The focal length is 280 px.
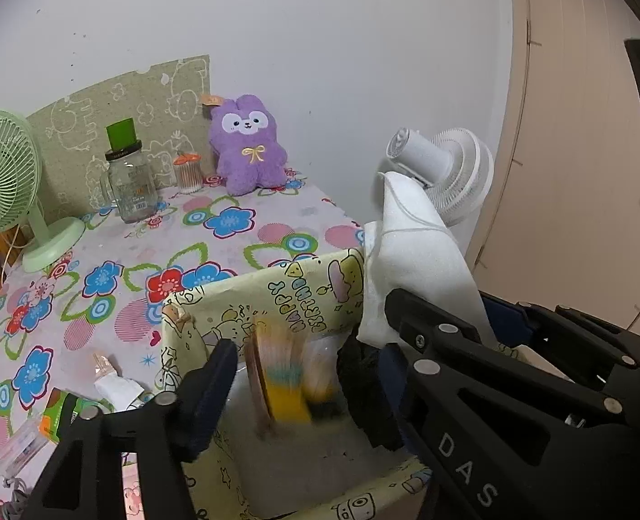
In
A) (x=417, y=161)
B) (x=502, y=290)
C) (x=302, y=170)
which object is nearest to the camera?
(x=417, y=161)

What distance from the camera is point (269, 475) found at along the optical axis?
150mm

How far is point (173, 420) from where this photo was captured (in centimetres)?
6.3

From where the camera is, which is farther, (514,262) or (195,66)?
(514,262)

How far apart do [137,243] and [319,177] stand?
49.4 centimetres

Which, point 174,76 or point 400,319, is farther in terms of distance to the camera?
point 174,76

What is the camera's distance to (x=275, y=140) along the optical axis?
20.23 inches

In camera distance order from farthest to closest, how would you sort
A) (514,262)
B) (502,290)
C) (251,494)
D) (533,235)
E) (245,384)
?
1. (502,290)
2. (514,262)
3. (533,235)
4. (245,384)
5. (251,494)

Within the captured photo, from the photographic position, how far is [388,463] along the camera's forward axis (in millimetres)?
159

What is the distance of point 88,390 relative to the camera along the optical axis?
7.21 inches

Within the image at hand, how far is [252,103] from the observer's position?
505 millimetres

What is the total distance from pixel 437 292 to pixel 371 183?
2.456 feet

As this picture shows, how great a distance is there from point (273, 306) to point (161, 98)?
53.2 cm

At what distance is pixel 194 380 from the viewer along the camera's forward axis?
0.081 metres

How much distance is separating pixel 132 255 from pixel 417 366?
0.422 meters

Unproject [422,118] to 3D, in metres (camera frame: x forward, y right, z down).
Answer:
(0.750, 0.322, -0.441)

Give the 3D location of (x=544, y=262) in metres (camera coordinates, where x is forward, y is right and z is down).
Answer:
(0.813, 0.863, -0.001)

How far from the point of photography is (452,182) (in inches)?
24.04

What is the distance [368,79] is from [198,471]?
79.1cm

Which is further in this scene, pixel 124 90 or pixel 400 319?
pixel 124 90

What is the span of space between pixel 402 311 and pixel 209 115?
22.99 inches

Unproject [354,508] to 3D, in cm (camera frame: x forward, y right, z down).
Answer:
(7.6, 1.5, 9.6)

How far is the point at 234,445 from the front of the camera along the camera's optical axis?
0.542 ft
